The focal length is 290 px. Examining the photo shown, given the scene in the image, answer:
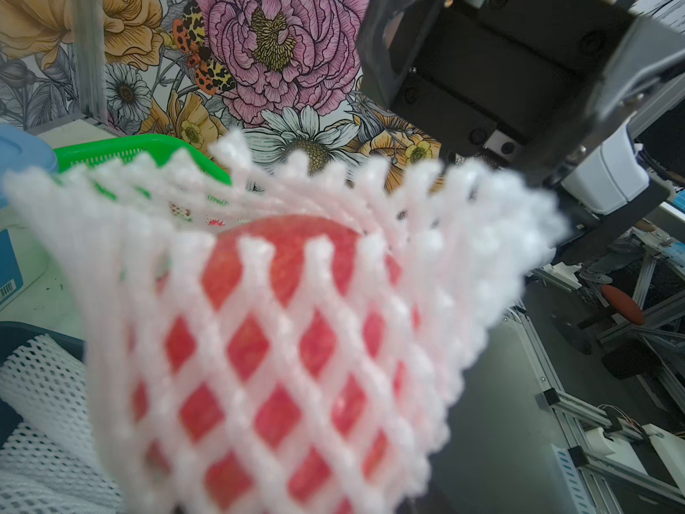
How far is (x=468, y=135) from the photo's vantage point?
15.5 centimetres

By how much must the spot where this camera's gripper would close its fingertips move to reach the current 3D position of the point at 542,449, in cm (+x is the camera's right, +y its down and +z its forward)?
(39.0, 29.9, 51.8)

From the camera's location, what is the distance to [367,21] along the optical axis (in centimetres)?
9.8

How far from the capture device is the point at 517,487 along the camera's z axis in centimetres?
52.9

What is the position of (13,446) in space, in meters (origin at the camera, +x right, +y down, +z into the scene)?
(-0.303, 0.164, 0.236)

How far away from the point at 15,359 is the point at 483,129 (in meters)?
0.43

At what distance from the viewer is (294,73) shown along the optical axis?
57.7cm

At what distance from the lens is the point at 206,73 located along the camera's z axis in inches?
23.11

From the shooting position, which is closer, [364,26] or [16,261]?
[364,26]

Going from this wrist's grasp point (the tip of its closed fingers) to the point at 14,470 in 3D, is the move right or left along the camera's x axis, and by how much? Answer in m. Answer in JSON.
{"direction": "left", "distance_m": 0.277}

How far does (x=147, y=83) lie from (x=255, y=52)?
0.28 m

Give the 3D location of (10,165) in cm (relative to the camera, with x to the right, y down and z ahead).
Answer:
(-32.9, -8.4, 24.7)

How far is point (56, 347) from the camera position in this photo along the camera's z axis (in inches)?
10.70

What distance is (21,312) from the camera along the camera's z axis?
0.32 m

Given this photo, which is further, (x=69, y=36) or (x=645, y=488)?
(x=645, y=488)

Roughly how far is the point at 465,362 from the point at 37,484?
364 millimetres

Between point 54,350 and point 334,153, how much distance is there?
58.2 cm

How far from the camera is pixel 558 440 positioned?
2.143 feet

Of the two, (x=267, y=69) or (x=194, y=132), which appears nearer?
(x=267, y=69)

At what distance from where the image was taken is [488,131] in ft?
0.49

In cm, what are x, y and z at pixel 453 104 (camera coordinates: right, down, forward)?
(5.6, -7.4, 15.4)

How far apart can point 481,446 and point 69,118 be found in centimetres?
107.1

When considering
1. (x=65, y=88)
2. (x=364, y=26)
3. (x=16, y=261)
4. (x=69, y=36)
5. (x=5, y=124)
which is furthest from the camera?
(x=65, y=88)

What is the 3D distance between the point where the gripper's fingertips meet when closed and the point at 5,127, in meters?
0.43

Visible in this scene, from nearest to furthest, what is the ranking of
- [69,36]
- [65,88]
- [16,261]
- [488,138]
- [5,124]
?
[488,138] → [5,124] → [16,261] → [69,36] → [65,88]

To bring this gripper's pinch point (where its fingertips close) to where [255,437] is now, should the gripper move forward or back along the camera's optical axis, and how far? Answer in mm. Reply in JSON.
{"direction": "back", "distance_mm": 42}

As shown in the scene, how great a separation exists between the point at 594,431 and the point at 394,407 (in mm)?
897
